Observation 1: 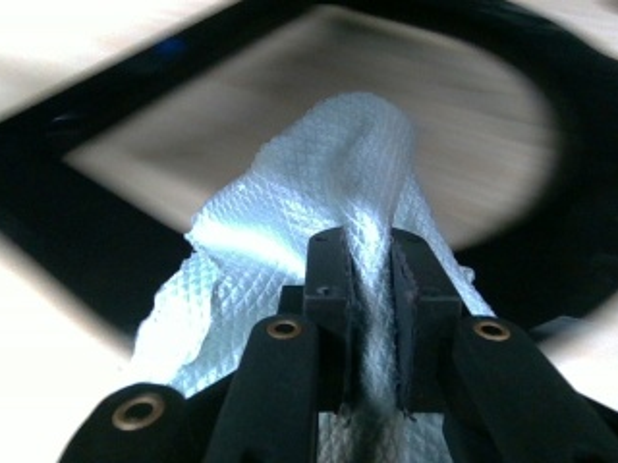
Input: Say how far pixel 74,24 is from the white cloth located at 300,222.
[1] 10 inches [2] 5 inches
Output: 1
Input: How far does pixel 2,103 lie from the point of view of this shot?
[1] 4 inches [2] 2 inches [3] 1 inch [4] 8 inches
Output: 4
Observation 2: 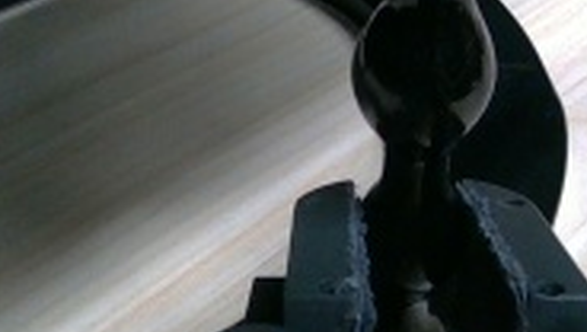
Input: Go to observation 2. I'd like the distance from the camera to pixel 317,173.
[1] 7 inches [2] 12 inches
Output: 1
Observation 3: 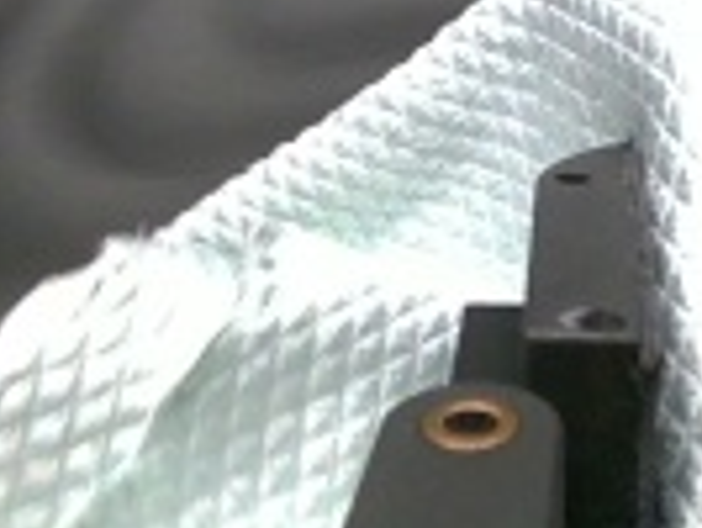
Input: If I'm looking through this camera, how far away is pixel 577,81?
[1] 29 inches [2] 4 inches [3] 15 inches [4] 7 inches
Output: 2
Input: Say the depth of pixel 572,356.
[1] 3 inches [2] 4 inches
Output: 1
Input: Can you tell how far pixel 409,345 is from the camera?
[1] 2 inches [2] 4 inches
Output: 2
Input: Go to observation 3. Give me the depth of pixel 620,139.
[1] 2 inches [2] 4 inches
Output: 2
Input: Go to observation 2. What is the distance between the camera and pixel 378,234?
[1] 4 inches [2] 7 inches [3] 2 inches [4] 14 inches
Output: 1
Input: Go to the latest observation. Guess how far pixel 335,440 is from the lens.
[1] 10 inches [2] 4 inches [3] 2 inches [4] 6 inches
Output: 2
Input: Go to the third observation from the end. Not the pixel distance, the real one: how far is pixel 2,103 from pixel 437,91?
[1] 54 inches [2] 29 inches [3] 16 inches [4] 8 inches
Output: 4
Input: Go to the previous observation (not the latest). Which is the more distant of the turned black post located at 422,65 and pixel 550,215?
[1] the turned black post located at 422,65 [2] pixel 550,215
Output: 2
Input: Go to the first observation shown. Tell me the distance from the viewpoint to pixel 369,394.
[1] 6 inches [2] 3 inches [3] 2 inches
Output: 2
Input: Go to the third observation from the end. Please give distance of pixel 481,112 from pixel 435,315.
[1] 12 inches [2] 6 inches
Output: 2
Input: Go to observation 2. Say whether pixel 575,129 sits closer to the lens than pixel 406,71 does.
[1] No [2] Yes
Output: 1
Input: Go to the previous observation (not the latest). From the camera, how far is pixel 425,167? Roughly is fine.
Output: 4 inches.
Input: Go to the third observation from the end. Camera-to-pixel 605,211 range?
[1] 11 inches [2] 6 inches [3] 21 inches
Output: 2
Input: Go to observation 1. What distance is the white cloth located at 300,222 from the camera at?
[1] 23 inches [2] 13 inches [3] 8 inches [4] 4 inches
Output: 4
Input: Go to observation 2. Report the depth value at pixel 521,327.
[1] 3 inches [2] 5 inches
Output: 1
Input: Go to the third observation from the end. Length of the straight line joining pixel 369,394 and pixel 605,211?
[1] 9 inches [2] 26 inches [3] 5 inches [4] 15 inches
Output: 3
